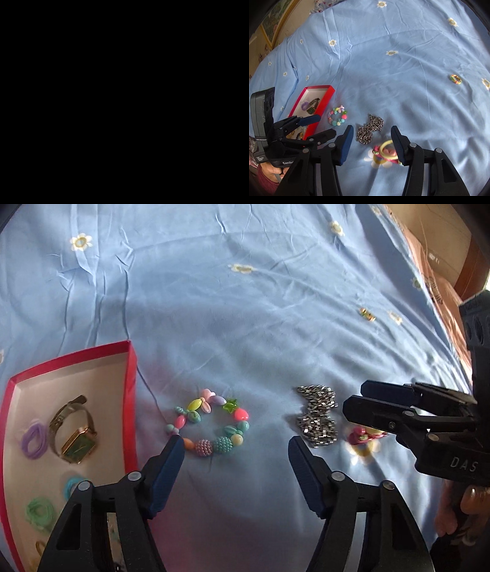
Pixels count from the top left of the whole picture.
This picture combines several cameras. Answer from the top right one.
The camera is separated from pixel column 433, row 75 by 0.170 metres.
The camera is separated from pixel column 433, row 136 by 0.110 metres.
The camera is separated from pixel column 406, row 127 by 0.140 metres.
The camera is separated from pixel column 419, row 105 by 0.148 metres.
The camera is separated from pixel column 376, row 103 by 0.195 metres.
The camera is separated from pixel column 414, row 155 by 0.062 metres.
